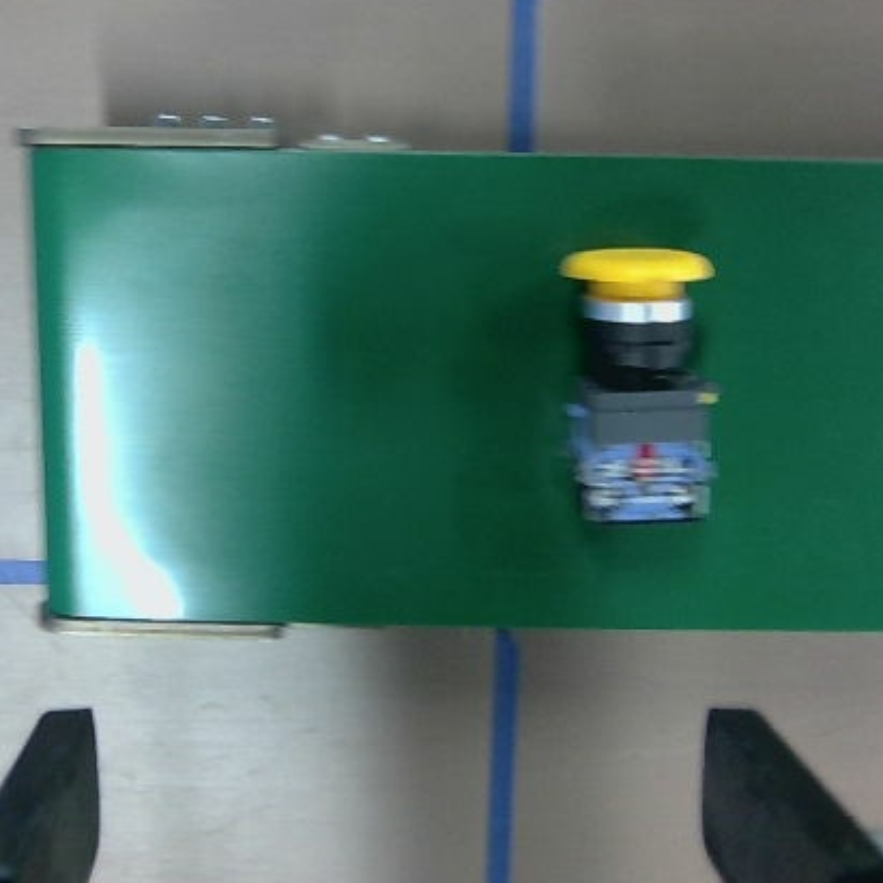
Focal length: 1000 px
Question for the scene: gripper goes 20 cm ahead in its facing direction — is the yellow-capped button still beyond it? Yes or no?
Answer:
no
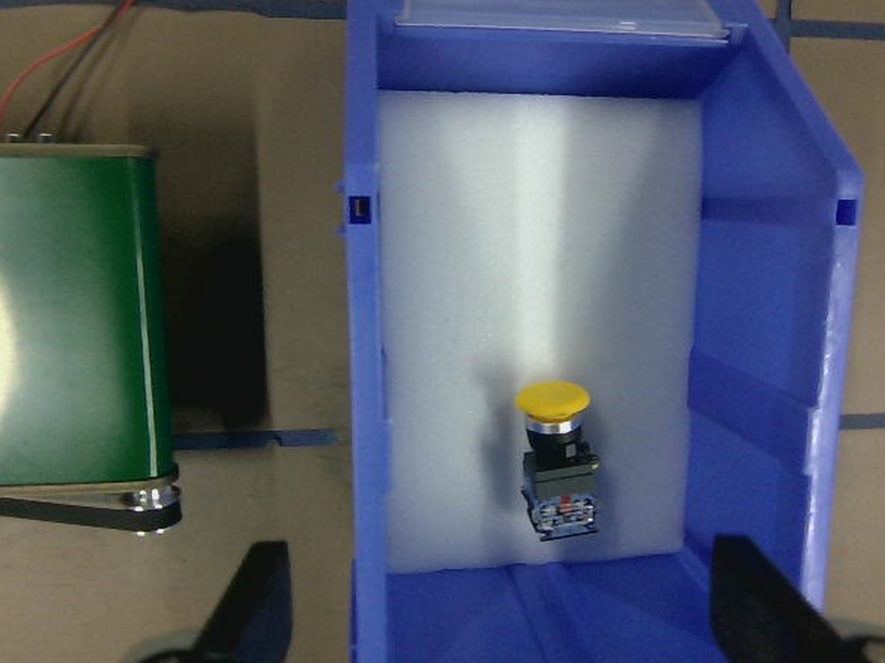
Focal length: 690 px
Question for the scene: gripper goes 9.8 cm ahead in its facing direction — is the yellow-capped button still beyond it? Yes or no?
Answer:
yes
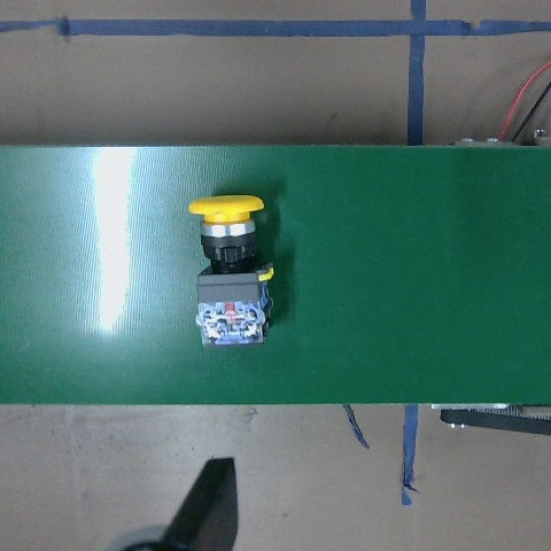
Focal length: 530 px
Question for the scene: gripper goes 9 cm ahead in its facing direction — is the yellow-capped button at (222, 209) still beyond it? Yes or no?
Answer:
yes
